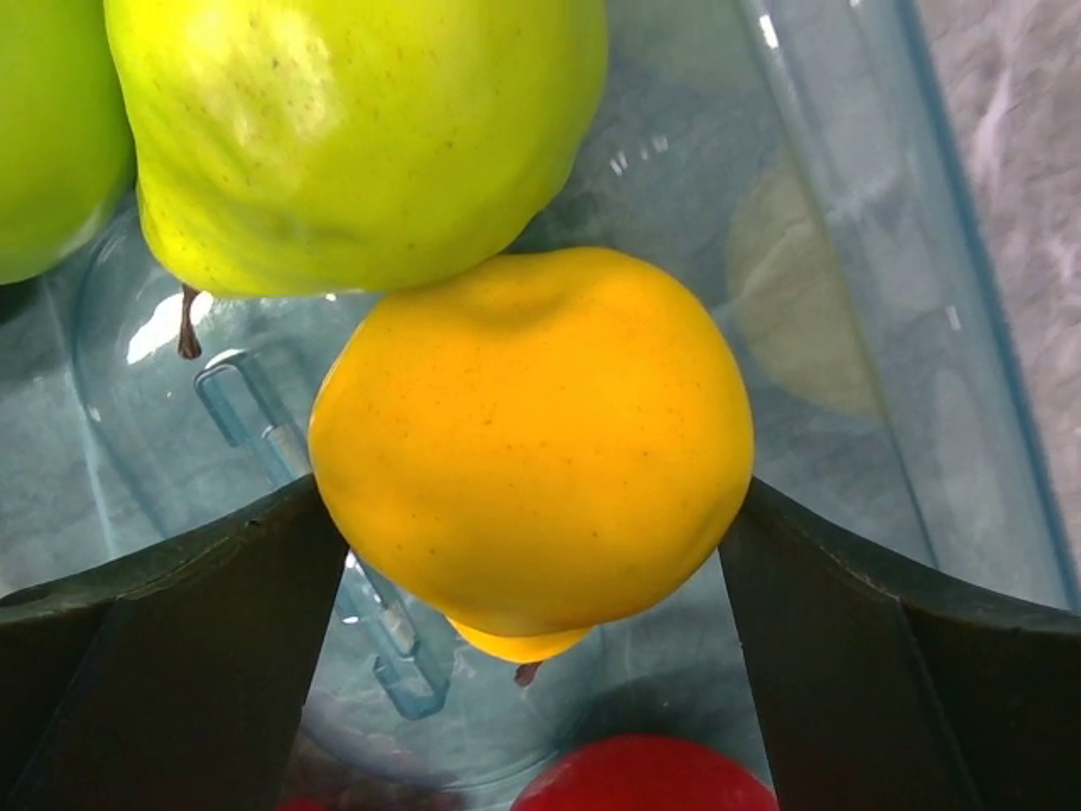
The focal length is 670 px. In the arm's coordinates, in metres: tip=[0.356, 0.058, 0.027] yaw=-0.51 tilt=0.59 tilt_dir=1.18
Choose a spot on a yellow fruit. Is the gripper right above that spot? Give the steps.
Yellow fruit: at (534, 438)
Spot straight below the gripper: (530, 484)
Error right in the picture ≈ 0.006 m
Error up in the picture ≈ 0.025 m
Picture right, in the arm's axes = (cos(yaw), sin(yaw)) = (cos(-0.51), sin(-0.51)) = (0.873, -0.488)
Picture up, in the arm's axes = (-sin(yaw), cos(yaw)) = (0.488, 0.873)
Move = error right × picture right + error up × picture up = 0.006 × (0.873, -0.488) + 0.025 × (0.488, 0.873) = (0.017, 0.019) m
Target = tip + move = (0.356, 0.058) + (0.017, 0.019) = (0.373, 0.077) m
Length of the move = √(0.017² + 0.019²) = 0.025 m
Lined up (within 0.02 m)? 0.025 ≥ 0.02, so no
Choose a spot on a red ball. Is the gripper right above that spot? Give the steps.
Red ball: at (629, 772)
Spot straight below the gripper: (530, 484)
Error right in the picture ≈ 0.025 m
Error up in the picture ≈ -0.067 m
Picture right, in the arm's axes = (cos(yaw), sin(yaw)) = (cos(-0.51), sin(-0.51)) = (0.873, -0.488)
Picture up, in the arm's axes = (-sin(yaw), cos(yaw)) = (0.488, 0.873)
Move = error right × picture right + error up × picture up = 0.025 × (0.873, -0.488) + (-0.067) × (0.488, 0.873) = (-0.011, -0.071) m
Target = tip + move = (0.356, 0.058) + (-0.011, -0.071) = (0.345, -0.013) m
Length of the move = √((-0.011)² + (-0.071)²) = 0.072 m
Lined up (within 0.02 m)? 0.072 ≥ 0.02, so no
